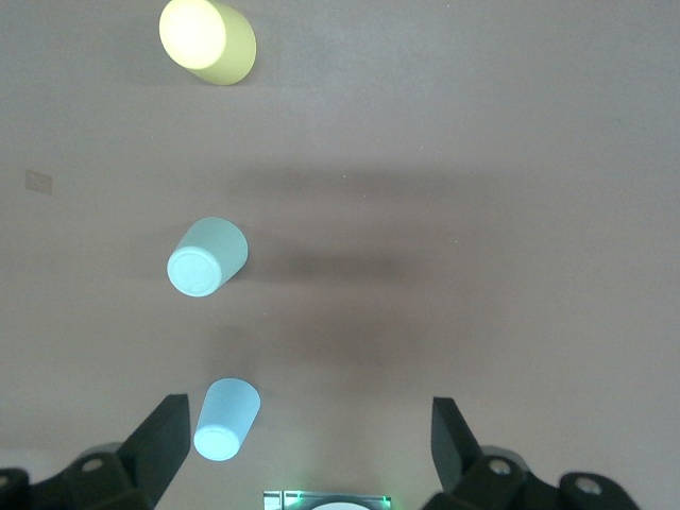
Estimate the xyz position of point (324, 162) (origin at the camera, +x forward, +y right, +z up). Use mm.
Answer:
(460, -20, 106)

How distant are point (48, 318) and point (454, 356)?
1.754 ft

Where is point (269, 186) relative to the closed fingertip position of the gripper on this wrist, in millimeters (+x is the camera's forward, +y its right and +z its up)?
(306, -73, 140)

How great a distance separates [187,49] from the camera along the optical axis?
348 millimetres

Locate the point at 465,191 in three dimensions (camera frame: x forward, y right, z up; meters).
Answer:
(0.470, 0.141, 0.074)

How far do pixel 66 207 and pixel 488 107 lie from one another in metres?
0.494

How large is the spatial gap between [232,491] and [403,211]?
50.5 centimetres

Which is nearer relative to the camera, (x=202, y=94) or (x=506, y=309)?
(x=202, y=94)

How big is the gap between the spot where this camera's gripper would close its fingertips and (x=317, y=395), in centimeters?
42.6

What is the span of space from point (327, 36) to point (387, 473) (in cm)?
59.1

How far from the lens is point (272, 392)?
0.568 meters

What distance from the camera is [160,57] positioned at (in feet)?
1.394

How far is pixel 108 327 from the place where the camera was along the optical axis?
21.10 inches

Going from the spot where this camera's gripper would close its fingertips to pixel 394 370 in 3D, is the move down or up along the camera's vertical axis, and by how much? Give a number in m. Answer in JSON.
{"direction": "down", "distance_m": 0.093}

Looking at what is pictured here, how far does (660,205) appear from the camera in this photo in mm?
473

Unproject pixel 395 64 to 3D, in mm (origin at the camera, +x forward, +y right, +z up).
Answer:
(425, 55, 200)

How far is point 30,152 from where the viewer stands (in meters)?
0.459

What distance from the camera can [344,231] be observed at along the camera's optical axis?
48.7 centimetres

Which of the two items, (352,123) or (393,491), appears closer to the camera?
(352,123)

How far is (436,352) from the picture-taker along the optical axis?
54.2 cm

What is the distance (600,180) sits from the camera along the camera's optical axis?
1.520 ft

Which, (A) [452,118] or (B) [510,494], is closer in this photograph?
(B) [510,494]

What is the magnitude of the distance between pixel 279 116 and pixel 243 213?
0.386 feet

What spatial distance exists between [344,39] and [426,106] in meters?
0.109

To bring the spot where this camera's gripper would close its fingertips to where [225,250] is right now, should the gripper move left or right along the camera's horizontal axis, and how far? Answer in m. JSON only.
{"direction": "left", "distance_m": 0.114}

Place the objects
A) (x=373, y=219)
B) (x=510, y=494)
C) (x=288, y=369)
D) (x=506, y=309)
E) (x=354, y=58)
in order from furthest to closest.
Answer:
(x=288, y=369), (x=506, y=309), (x=373, y=219), (x=354, y=58), (x=510, y=494)

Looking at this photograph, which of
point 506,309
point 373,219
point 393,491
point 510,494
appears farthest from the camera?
point 393,491
